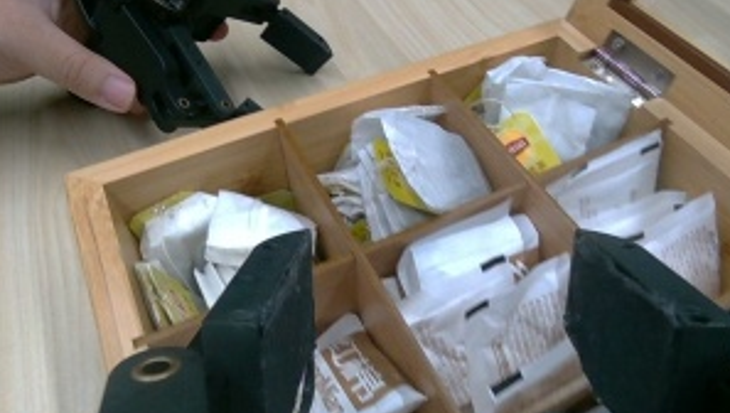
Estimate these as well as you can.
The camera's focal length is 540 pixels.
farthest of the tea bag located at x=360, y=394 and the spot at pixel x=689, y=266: The spot at pixel x=689, y=266.
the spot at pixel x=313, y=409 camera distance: 163 mm.
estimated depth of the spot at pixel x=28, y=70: 257 mm.
